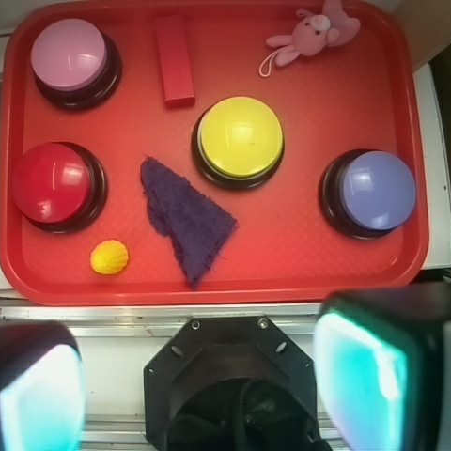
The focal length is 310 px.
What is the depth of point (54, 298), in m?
0.281
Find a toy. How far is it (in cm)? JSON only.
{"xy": [108, 256], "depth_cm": 26.3}
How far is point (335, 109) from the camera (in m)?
0.309
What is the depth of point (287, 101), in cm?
31.0
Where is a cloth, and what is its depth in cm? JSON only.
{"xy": [185, 217], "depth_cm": 27.9}
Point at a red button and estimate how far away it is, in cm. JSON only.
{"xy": [54, 184], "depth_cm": 26.4}
